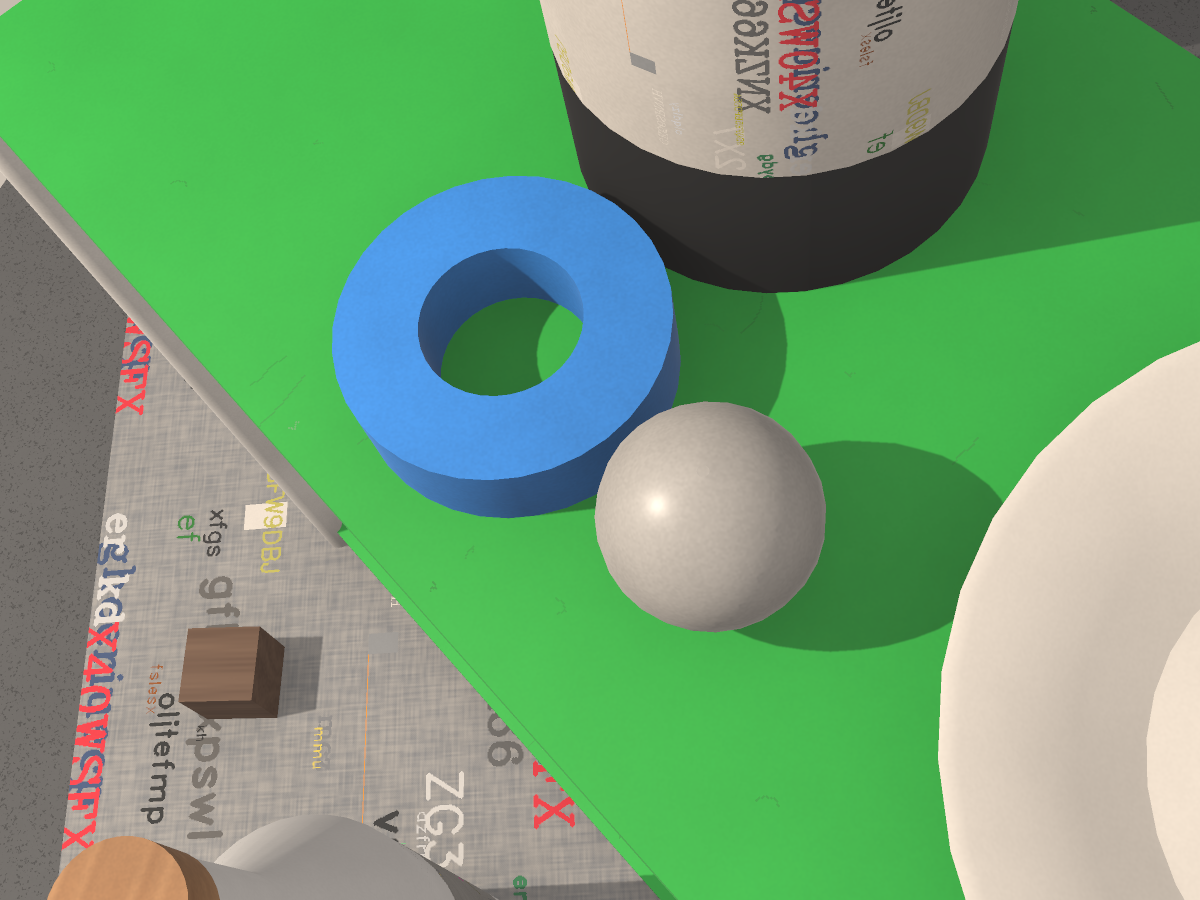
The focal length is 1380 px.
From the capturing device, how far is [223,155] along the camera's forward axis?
31.0 cm

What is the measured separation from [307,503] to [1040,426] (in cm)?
38.3

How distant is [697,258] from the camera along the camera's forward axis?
27.3 cm

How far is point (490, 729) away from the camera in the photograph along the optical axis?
1.919 ft

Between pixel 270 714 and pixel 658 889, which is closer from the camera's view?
pixel 658 889

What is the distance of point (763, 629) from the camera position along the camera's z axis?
0.820 ft

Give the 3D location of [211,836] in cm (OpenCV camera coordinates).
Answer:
(-16.4, 16.3, 58.2)

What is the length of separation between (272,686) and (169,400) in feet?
0.534

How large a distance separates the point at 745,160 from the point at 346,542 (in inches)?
16.08

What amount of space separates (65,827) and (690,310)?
442 mm

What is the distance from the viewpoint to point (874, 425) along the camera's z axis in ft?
0.864

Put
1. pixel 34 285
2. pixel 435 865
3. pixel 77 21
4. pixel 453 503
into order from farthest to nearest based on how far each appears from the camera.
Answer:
pixel 34 285 > pixel 435 865 > pixel 77 21 > pixel 453 503

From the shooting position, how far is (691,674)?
24.8cm

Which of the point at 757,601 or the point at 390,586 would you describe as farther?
the point at 390,586

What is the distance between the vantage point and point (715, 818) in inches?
9.35

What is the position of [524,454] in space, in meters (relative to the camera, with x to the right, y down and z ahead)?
(-0.014, 0.001, 0.249)

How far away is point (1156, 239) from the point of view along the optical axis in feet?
0.892

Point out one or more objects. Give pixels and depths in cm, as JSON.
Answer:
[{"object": "cube", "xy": [232, 673], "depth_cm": 57.6}, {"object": "ball", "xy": [710, 516], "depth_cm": 21.9}]
